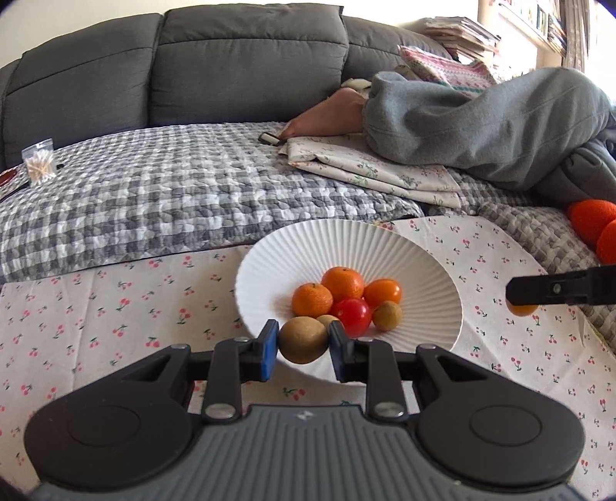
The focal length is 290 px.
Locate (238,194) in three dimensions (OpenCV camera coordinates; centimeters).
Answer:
(-8.6, -8.4, 36.5)

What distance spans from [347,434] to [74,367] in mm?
274

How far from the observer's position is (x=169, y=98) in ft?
2.112

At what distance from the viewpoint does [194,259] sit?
1.055 ft

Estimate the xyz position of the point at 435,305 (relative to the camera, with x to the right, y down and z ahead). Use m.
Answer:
(0.128, 0.046, 0.257)

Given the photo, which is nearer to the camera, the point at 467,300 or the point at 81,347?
the point at 81,347

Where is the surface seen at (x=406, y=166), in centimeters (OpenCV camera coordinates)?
(19.2, -17.3, 49.6)

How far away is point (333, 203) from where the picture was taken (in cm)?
38.9

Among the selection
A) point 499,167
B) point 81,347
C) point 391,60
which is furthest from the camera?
point 391,60

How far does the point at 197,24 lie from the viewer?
60.1 centimetres

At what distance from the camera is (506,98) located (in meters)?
0.403

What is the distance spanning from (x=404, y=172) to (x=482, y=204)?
167mm

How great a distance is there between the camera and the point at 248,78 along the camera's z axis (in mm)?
664

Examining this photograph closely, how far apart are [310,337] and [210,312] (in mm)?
165

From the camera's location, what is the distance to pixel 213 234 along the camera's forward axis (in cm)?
33.6

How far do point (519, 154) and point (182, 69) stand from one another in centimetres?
86.7

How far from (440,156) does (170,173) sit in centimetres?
45.9

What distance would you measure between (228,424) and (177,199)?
337 millimetres

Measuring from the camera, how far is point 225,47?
0.631 metres

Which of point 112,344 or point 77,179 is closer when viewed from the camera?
point 112,344

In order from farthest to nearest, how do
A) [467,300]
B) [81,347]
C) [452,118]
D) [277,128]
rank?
[277,128] → [452,118] → [467,300] → [81,347]

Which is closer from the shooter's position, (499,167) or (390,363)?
(390,363)

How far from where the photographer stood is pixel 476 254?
0.365 metres
